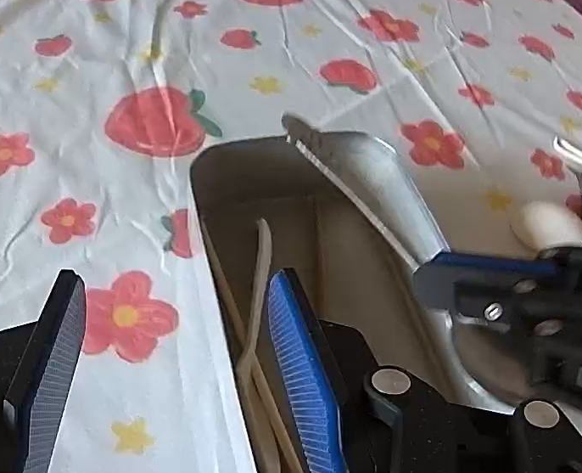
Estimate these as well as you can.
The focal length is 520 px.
Seen from the camera, which is farther off, the spot at pixel (113, 273) or the spot at pixel (564, 273)? the spot at pixel (113, 273)
Give me the depth of the spot at pixel (23, 102). Answer in cm. A rough figure will do. 35 cm
12 cm: is the spot at pixel (87, 441) farther than that from the camera? yep
Hey, which is nearer the camera, the spot at pixel (41, 419) or the spot at pixel (491, 168)? the spot at pixel (41, 419)
Compute the depth of the spot at pixel (304, 137) in camera coordinates. Answer in cm. A rough figure will do. 29 cm
What is the direct line distance between the spot at pixel (41, 419) and the spot at pixel (23, 102)? Answer in cm. A rough figure will do. 35 cm
